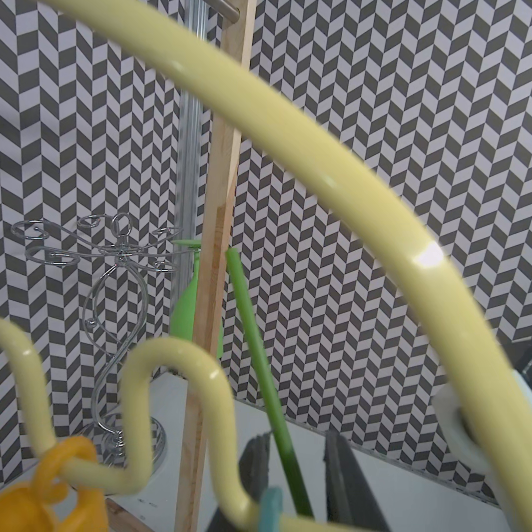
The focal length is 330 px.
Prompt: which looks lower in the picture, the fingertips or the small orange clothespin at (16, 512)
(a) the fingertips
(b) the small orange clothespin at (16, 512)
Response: b

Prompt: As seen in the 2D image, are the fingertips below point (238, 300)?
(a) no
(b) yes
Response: b

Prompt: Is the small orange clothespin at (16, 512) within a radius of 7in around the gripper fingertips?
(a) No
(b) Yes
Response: b

